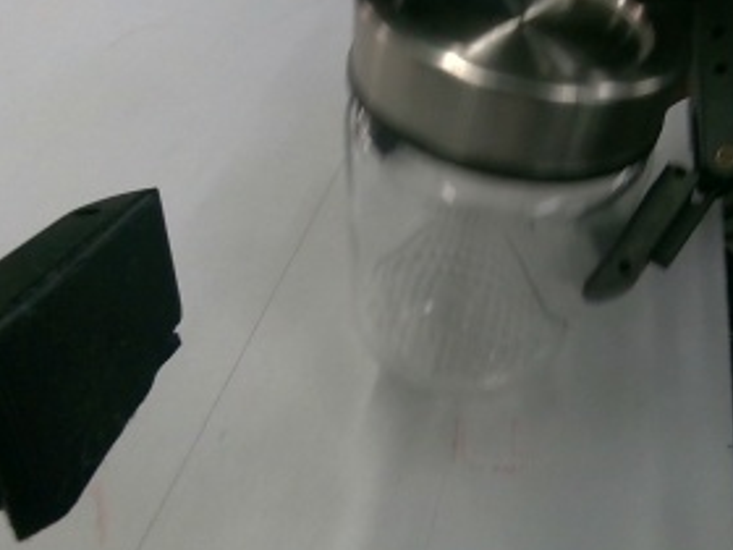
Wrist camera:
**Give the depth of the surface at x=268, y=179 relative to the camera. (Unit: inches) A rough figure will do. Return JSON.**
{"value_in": 11}

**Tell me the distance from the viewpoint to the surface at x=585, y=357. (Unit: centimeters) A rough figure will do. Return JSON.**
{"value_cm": 23}

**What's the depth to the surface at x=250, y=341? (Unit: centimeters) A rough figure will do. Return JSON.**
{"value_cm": 24}

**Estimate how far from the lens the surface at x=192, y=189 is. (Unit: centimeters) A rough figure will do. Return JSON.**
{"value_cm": 29}

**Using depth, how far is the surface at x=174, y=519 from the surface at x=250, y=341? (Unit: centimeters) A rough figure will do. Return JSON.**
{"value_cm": 7}

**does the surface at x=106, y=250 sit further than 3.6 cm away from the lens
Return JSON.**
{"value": true}

